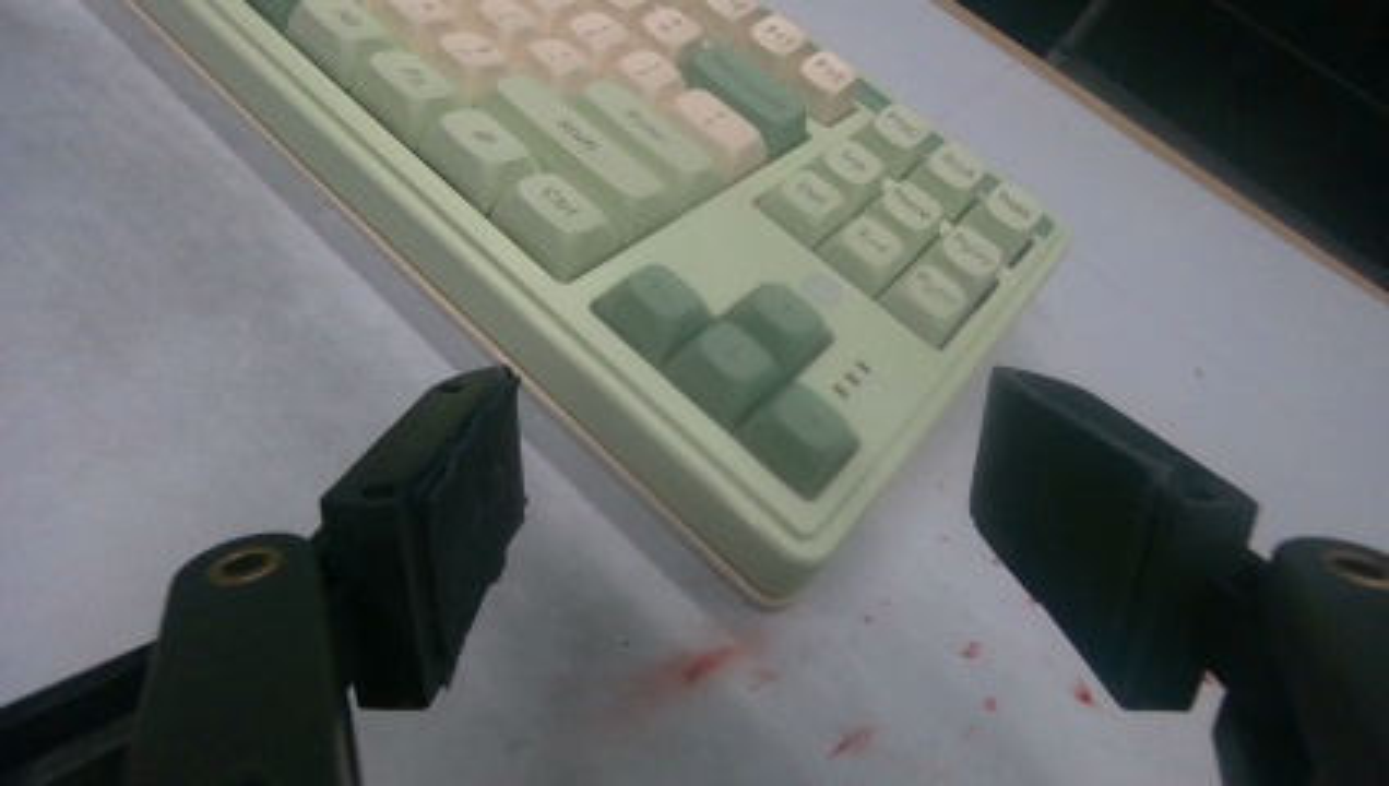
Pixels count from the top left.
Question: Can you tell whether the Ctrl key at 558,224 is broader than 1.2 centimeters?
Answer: Yes.

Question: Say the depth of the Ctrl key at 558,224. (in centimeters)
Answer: The Ctrl key at 558,224 sits about 14.4 centimeters away.

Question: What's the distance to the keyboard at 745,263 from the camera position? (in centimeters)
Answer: The depth is 16.3 centimeters.

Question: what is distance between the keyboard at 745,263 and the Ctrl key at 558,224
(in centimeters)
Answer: It comes to 4.4 centimeters.

